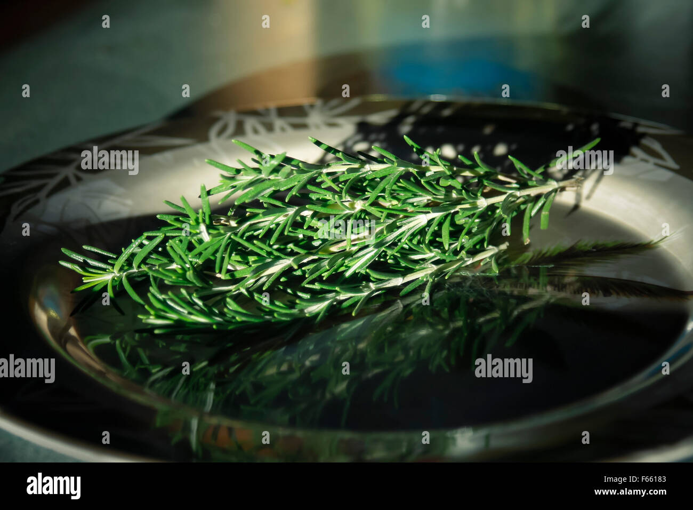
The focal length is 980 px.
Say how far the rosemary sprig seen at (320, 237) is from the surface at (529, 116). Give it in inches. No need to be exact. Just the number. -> 5
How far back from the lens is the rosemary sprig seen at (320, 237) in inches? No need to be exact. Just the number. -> 12
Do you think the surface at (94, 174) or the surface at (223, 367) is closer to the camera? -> surface at (223, 367)
